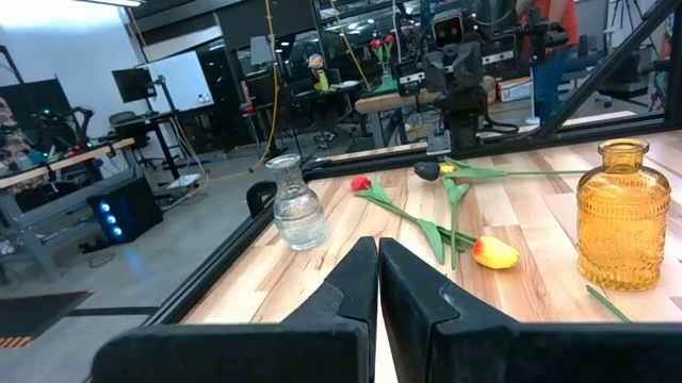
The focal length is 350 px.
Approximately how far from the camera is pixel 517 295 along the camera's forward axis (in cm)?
33.0

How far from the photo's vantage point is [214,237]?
110.92 inches

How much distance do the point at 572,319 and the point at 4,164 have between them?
3744mm

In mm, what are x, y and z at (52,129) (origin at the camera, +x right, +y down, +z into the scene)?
(-2548, -575, 2979)

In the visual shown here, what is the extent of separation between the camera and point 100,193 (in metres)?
3.02

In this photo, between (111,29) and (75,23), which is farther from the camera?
(111,29)

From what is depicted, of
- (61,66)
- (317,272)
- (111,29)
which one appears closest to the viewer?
(317,272)

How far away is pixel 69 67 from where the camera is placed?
3.89 metres

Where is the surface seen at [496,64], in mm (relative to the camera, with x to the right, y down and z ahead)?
(234, -202, 529)

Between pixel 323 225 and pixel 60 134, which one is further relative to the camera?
pixel 60 134

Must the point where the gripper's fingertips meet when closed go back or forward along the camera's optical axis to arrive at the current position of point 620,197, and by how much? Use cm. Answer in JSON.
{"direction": "forward", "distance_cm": 17.0}

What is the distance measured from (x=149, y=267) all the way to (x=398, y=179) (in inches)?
98.04

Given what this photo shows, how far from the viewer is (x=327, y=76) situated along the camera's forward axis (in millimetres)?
4083

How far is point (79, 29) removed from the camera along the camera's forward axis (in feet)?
13.34

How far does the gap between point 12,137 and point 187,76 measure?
2.50 metres

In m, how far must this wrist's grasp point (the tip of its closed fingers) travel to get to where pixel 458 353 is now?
0.06

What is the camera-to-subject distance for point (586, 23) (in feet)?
11.23

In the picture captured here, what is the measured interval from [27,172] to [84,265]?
838mm

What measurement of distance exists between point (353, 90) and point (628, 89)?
106.64 inches

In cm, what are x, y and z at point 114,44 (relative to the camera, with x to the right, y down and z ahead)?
(-306.4, -201.3, 454.6)

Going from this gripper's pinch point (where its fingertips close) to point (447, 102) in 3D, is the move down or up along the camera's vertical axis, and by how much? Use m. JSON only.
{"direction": "up", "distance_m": 0.200}

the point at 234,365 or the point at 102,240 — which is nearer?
the point at 234,365

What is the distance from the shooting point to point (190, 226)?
317.4 cm

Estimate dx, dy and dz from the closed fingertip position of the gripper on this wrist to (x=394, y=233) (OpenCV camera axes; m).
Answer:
(0.062, 0.036, 0.385)

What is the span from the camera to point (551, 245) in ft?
1.28

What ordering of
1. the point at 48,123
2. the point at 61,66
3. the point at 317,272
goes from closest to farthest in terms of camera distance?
the point at 317,272 < the point at 48,123 < the point at 61,66

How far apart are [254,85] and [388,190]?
13.438ft
